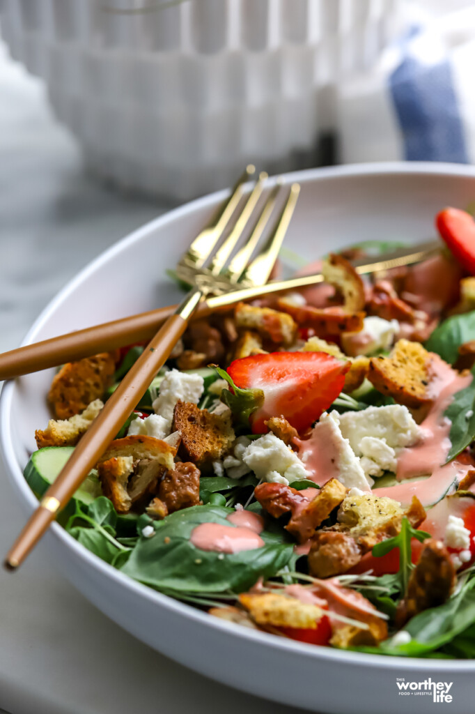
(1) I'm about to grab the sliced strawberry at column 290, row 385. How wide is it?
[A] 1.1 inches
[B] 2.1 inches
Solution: [A]
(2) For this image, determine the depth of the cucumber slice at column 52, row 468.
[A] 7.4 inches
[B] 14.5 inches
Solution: [B]
